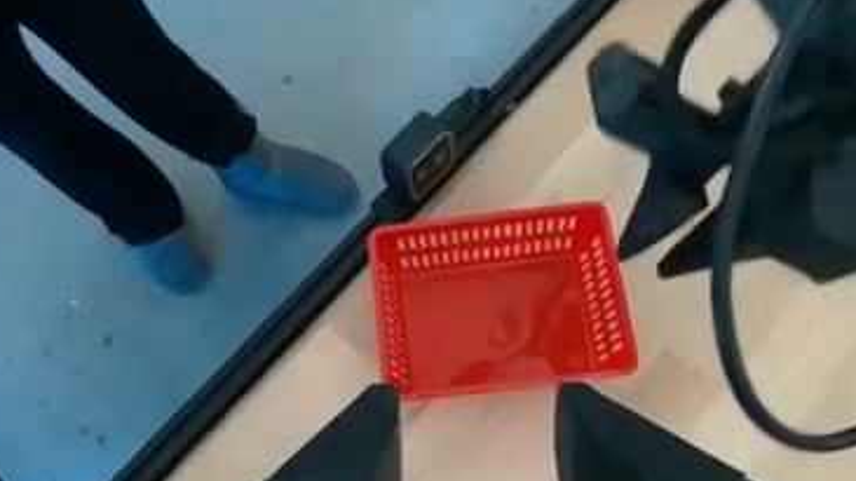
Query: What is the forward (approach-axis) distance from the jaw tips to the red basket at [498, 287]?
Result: It's 40.3 cm.
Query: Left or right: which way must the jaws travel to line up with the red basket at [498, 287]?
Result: Right for the red basket at [498, 287].
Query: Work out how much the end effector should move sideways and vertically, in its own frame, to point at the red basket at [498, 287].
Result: Shift 5.0 cm right and 12.9 cm down.
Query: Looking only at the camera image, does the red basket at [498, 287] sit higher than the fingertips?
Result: Yes.
